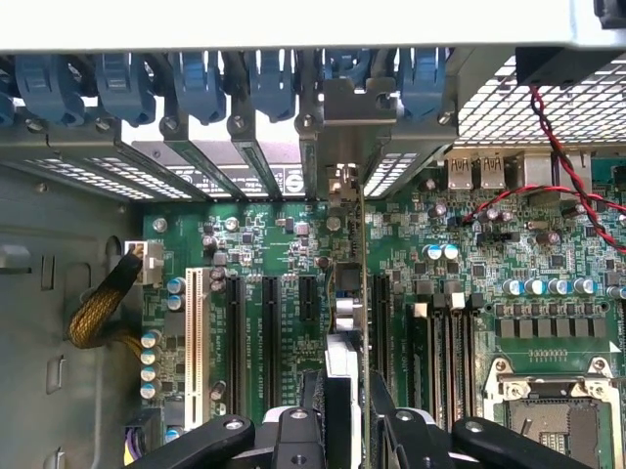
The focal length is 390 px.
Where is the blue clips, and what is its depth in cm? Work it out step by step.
Location: (274, 78)
Opposite edges: (250, 88), (291, 84)
Span in pixels = √((291 − 250)² + (88 − 84)²) = 41 px
True span ≈ 1.1 cm
Distance = focal length × true span ÷ span in pixels = 390 × 1.1 ÷ 41 = 10.5 cm
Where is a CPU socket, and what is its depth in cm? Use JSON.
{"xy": [548, 416], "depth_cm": 21.3}
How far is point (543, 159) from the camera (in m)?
0.196
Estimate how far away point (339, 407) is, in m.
0.122
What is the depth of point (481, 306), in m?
0.201
